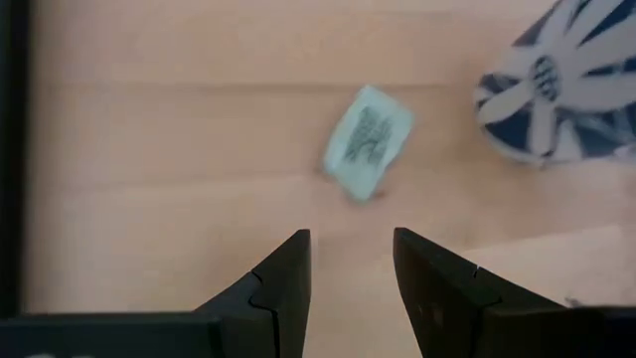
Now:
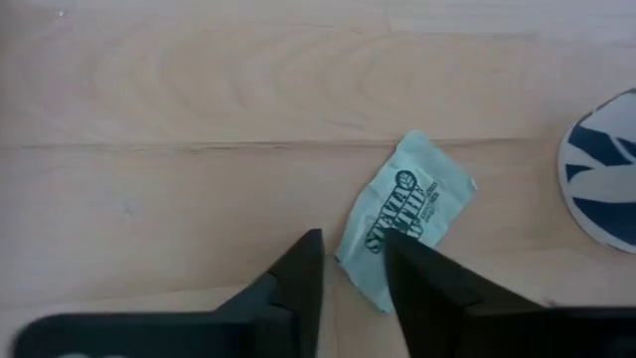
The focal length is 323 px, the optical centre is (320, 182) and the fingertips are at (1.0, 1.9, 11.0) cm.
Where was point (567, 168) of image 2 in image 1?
[478, 103]
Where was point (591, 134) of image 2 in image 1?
[487, 77]
